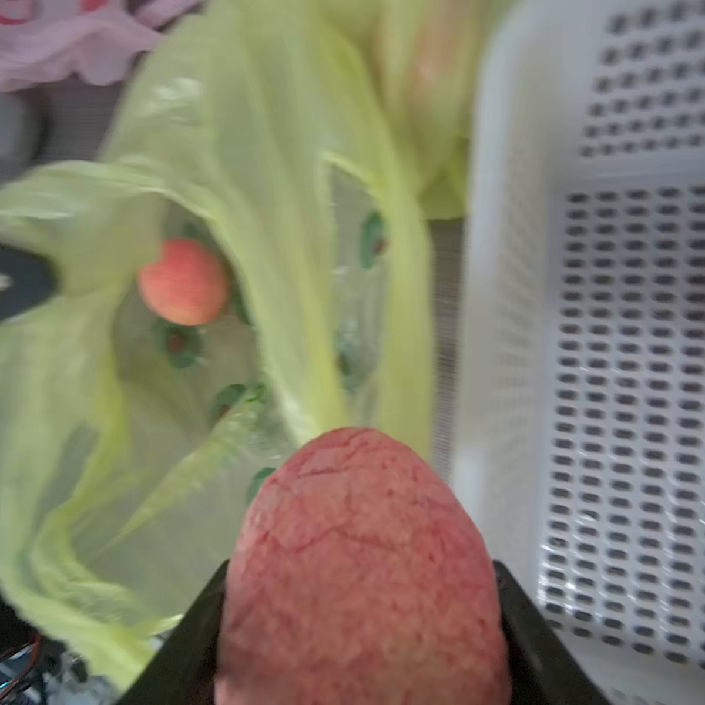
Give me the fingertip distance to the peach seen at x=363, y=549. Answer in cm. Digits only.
3.3
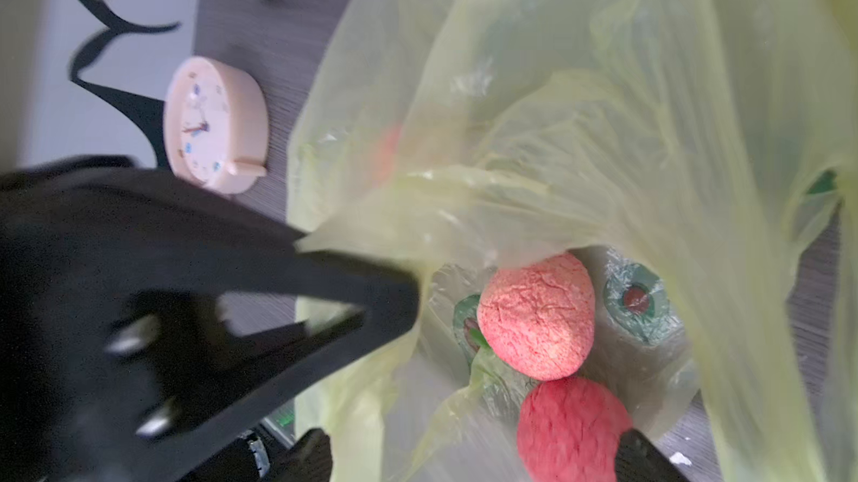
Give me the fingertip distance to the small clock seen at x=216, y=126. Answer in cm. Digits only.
39.1
